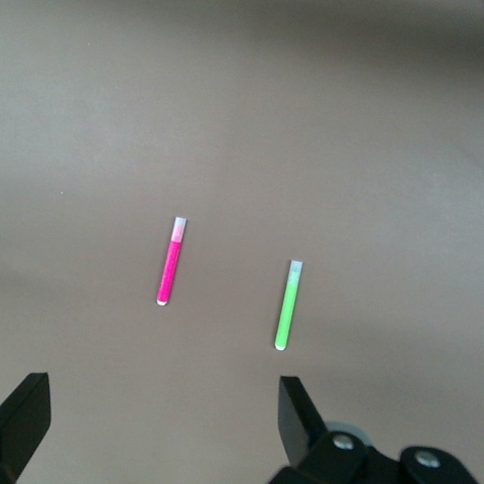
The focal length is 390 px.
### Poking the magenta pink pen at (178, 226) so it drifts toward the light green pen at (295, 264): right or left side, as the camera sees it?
left

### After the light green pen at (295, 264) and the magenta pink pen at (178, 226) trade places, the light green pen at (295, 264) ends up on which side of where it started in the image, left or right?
left

